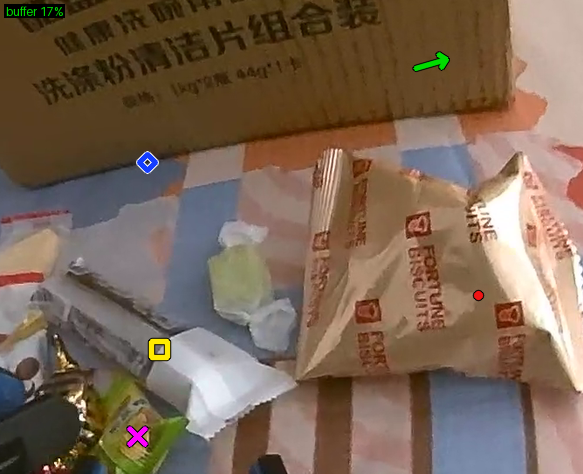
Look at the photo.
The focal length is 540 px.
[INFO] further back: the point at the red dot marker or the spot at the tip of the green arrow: The spot at the tip of the green arrow.
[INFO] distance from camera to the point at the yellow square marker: 6 in.
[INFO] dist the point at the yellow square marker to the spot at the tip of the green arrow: 5 in.
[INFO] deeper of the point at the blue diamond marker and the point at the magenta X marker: The point at the blue diamond marker.
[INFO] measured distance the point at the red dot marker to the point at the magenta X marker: 4 in.
